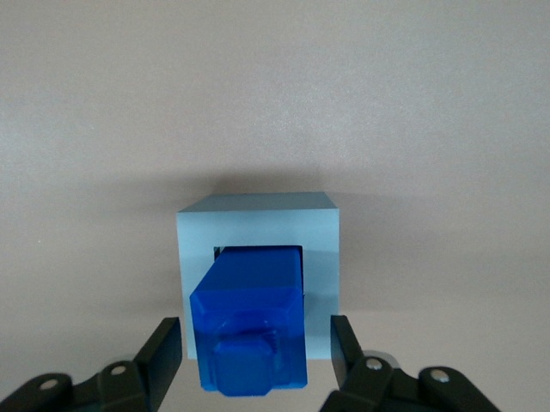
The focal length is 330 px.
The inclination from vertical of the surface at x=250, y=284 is 2°.
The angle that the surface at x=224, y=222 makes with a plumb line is 89°.
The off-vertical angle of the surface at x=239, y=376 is 89°.
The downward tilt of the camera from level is 80°.
